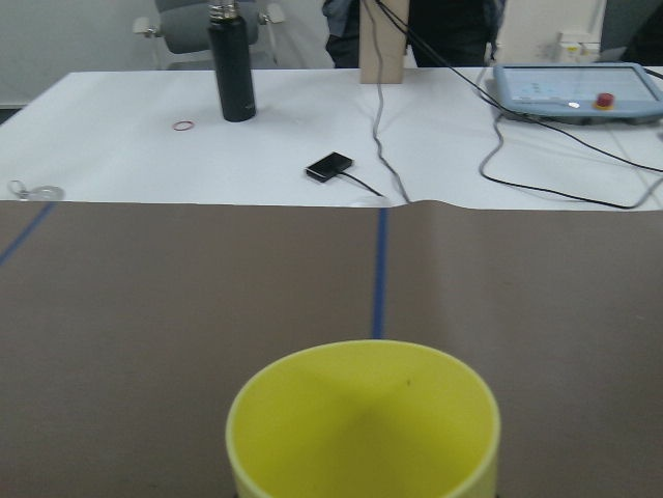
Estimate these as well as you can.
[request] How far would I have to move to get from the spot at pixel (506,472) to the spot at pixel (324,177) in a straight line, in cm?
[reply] About 45.6 centimetres.
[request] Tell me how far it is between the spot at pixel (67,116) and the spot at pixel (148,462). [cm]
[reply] Best guess: 74.8 centimetres.
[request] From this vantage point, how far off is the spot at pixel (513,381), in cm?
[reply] Somewhere near 38.4 centimetres.
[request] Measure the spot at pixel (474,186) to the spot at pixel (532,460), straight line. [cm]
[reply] ~41.1 centimetres
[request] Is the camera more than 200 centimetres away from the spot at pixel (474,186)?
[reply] no
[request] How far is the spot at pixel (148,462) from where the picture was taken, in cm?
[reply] Around 34.5 centimetres.
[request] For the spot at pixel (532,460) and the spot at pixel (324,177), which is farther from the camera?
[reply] The spot at pixel (324,177), it's more distant.
